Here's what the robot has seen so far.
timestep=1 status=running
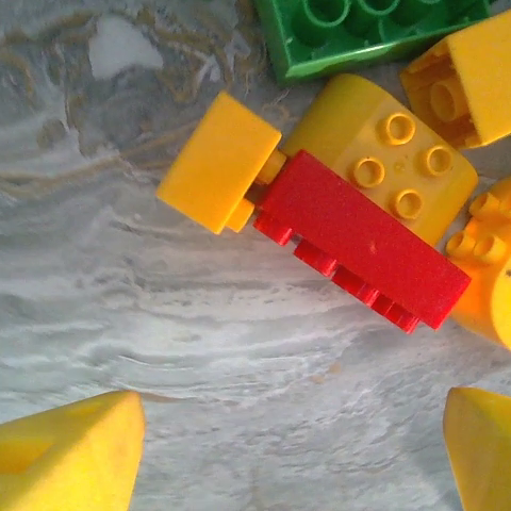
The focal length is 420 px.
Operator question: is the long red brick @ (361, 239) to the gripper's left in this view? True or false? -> false
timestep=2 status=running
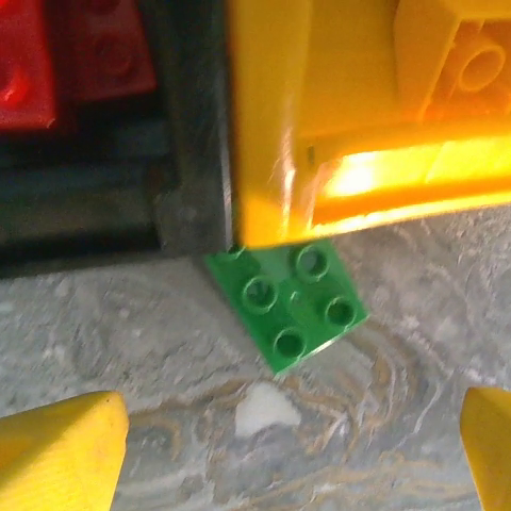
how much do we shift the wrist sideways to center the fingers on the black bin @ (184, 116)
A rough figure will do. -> left: 2 cm
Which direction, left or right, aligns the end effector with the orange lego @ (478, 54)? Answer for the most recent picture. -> right
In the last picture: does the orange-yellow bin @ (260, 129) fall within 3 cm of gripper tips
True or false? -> false
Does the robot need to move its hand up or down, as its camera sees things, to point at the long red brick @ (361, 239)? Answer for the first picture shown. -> up
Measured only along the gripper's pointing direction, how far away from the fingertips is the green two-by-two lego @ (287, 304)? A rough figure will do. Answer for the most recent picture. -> 3 cm
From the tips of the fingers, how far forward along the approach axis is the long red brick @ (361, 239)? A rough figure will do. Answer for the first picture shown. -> 4 cm
